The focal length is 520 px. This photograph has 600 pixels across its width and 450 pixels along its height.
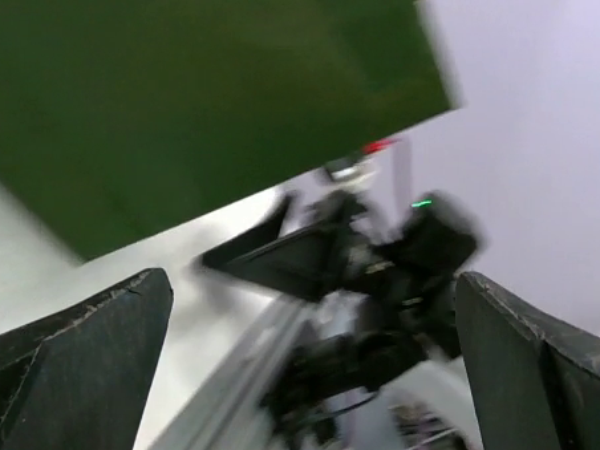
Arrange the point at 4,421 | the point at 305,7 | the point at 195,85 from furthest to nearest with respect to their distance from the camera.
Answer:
1. the point at 195,85
2. the point at 305,7
3. the point at 4,421

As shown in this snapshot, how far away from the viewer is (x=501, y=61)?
0.747 meters

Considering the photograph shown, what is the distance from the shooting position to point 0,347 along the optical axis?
3.62 inches

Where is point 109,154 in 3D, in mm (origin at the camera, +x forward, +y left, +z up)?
(313, 112, 42)

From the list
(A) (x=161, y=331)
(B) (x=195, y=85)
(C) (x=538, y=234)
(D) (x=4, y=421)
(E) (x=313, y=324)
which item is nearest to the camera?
(D) (x=4, y=421)

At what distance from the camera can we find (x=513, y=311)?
4.16 inches

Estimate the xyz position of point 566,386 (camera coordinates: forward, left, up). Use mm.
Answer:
(77, -41, -25)

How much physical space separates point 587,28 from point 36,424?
83.1 cm

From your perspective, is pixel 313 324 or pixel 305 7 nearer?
pixel 305 7

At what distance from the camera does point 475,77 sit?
761 millimetres

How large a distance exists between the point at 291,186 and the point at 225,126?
0.560 metres

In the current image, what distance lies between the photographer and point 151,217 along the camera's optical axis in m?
0.338

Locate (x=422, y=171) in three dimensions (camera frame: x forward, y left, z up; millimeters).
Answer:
(810, -193, 84)

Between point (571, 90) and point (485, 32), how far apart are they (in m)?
0.152

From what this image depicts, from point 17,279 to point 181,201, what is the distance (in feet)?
0.342

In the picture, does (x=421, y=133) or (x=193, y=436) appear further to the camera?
(x=421, y=133)

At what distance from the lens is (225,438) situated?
42.9 centimetres

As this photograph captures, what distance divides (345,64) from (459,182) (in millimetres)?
569

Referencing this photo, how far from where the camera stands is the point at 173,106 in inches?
11.61

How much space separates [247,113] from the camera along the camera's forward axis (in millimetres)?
296

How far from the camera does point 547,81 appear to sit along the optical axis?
0.738 m

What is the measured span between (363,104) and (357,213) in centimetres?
15.0
